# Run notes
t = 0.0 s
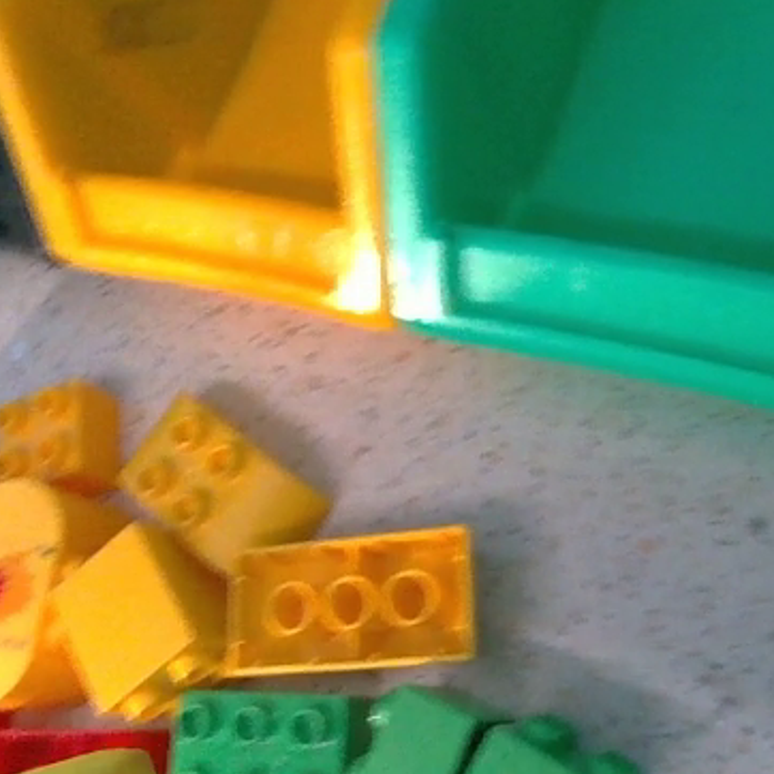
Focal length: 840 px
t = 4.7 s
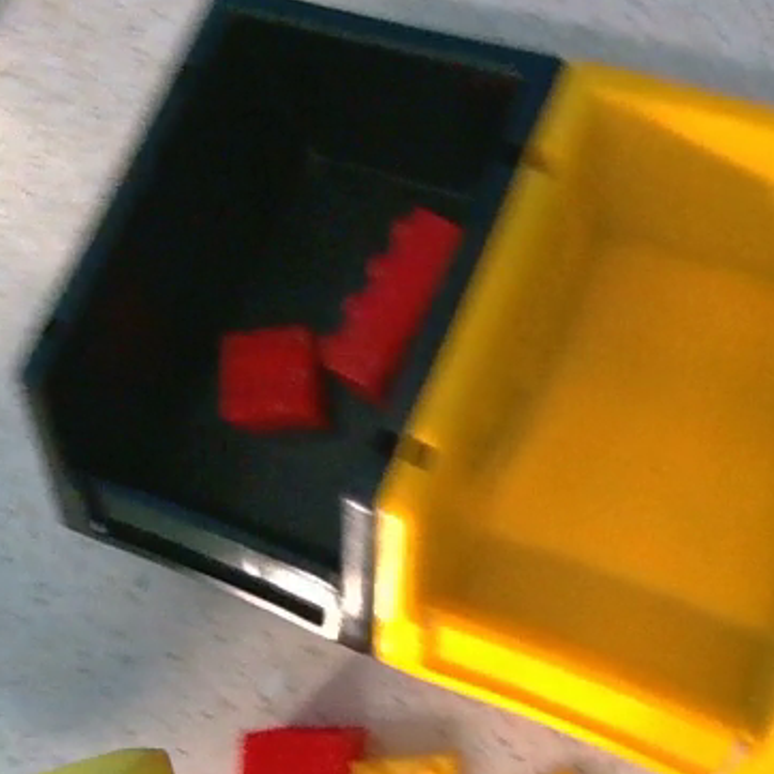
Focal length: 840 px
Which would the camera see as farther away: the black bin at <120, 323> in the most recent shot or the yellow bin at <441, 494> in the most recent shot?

The black bin sits farther back.

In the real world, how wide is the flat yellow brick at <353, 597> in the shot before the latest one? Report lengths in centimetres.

Approximately 3 centimetres.

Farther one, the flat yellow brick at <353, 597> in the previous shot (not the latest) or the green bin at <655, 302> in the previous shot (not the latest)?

That would be the flat yellow brick.

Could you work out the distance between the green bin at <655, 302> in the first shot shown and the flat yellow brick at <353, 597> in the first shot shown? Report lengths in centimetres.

About 10 centimetres, straight-line.

